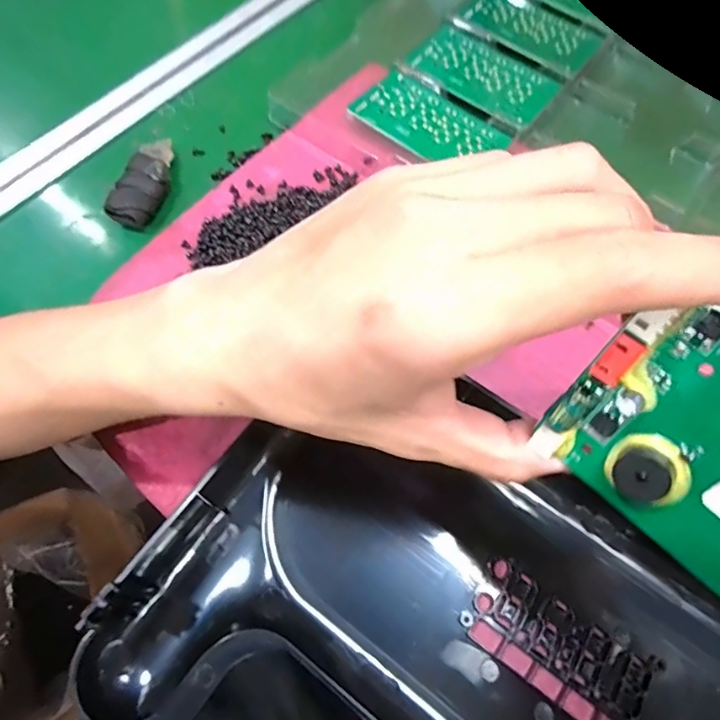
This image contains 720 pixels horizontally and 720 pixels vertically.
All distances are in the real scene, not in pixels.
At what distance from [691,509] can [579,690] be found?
14.6 centimetres

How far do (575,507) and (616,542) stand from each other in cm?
2.5

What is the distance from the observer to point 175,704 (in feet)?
0.689

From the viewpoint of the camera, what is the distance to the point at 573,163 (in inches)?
4.85

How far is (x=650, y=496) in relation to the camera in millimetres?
129

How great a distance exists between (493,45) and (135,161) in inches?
11.08

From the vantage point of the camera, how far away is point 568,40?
392 millimetres

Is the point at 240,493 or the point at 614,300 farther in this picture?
the point at 240,493

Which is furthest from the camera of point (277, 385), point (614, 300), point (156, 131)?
point (156, 131)

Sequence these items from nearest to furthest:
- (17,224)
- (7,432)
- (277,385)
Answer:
(277,385), (7,432), (17,224)

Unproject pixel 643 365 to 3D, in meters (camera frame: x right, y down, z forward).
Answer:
(0.073, 0.001, 0.129)

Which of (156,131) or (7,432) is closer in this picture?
(7,432)

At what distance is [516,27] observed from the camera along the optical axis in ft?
1.295

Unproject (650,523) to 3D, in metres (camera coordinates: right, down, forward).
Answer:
(0.079, 0.044, 0.136)

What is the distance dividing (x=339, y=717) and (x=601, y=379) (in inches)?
14.39

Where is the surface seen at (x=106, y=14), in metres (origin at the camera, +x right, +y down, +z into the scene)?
(-0.550, -0.749, 1.090)

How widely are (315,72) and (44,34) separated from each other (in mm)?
992

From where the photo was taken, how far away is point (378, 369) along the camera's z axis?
11.6 cm

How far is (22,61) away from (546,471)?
133.0cm

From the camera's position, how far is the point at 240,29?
424 mm

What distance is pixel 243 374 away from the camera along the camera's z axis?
14.3 centimetres

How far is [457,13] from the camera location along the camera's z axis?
395 millimetres

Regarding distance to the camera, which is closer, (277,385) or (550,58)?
(277,385)
